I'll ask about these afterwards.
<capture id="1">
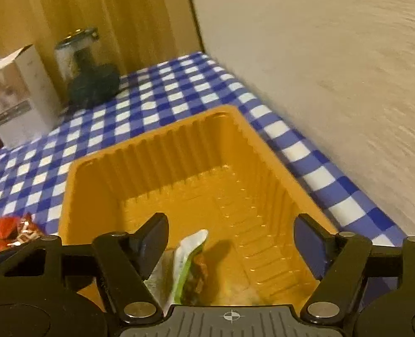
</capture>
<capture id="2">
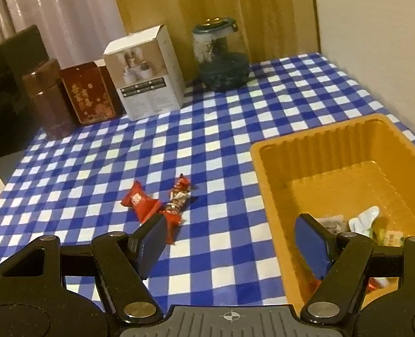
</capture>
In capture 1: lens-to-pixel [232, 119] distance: 0.351 meters
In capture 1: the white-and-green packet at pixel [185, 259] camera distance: 0.261 meters
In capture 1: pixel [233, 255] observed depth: 0.287 meters
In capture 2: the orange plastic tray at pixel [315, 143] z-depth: 0.434 meters
